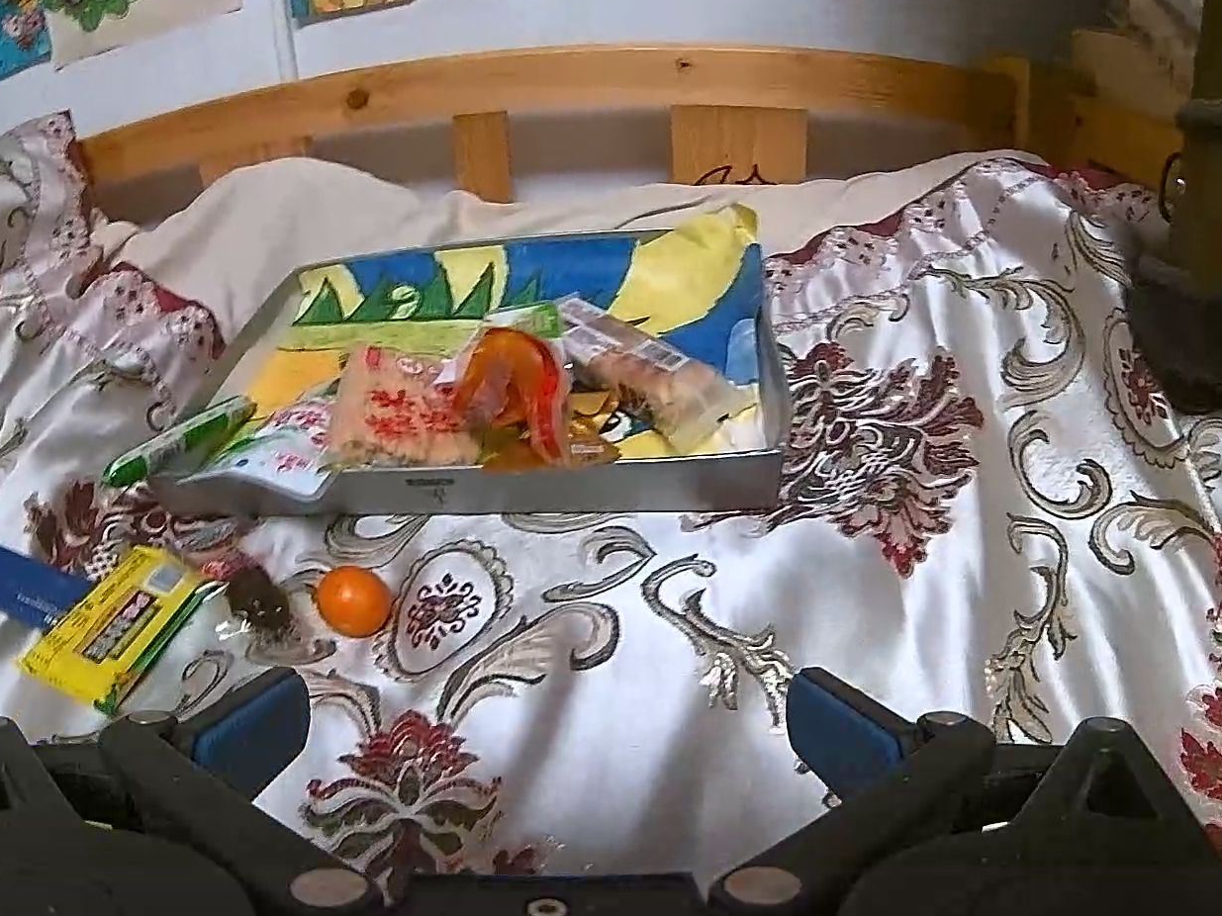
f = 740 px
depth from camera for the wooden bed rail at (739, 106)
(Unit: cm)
around 55.2 centimetres
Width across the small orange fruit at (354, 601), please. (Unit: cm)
around 3.5 centimetres
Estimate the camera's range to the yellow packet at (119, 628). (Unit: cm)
around 30.3 centimetres
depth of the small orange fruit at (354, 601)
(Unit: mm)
around 315 millimetres
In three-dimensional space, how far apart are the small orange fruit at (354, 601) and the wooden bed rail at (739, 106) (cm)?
around 51.0 centimetres
